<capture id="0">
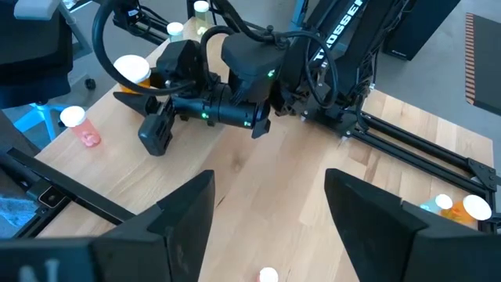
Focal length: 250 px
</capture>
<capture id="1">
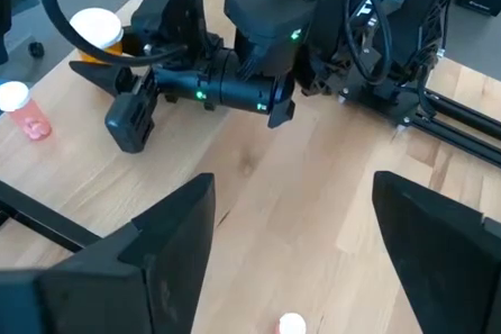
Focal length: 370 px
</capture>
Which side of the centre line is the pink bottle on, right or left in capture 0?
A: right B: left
B
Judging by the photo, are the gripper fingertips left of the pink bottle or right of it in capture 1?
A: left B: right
B
